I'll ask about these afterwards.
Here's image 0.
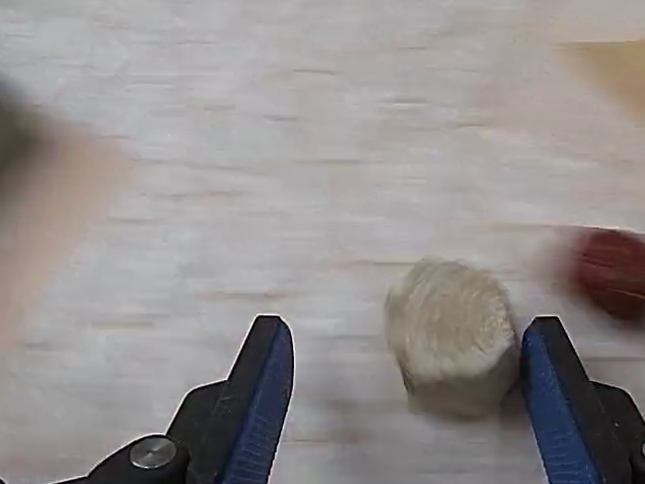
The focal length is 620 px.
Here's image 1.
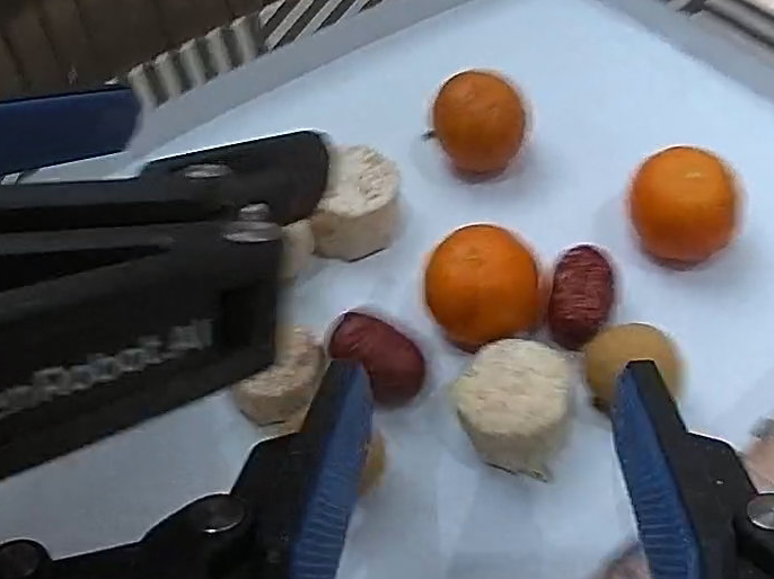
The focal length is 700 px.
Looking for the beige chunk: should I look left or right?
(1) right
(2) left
1
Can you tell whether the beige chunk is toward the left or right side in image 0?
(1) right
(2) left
1
